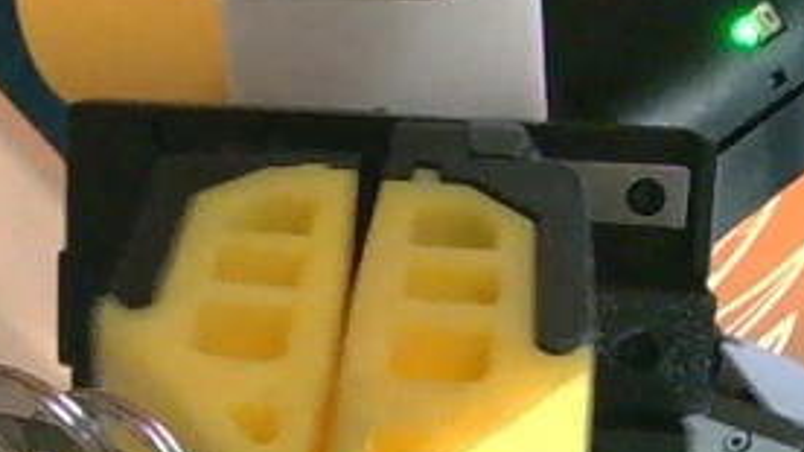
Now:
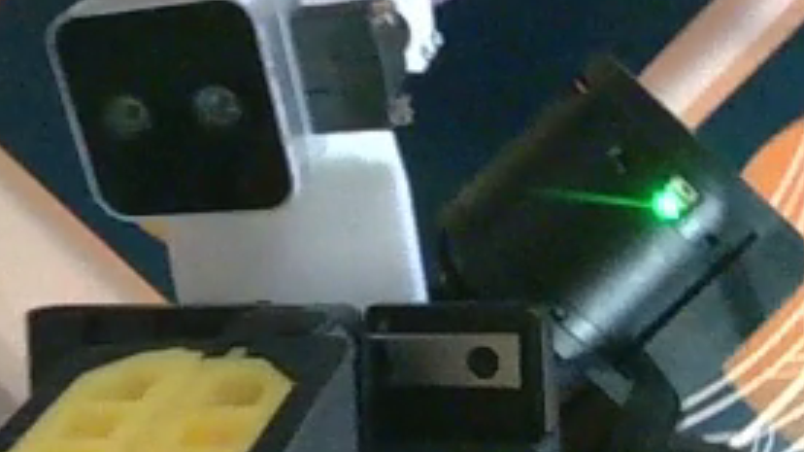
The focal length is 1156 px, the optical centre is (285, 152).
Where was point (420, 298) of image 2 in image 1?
moved
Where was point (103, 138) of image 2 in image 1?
moved
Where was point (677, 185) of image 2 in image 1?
moved
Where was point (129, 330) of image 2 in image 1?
moved
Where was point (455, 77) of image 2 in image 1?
out of view
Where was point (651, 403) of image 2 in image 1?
moved
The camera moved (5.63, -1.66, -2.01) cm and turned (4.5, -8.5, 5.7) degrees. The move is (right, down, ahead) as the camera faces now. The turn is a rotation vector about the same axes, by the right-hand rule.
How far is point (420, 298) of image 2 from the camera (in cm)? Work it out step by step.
In image 1: it moved, so can't triangulate
Depth ≈ 22.5 cm
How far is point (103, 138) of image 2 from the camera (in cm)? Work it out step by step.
In image 1: it moved, so can't triangulate
Depth ≈ 21.5 cm
